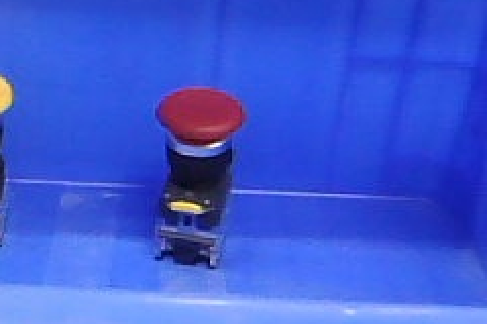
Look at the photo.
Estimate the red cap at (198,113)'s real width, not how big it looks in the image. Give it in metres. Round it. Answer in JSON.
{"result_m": 0.04}

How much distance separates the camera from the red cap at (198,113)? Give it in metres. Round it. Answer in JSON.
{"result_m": 0.44}

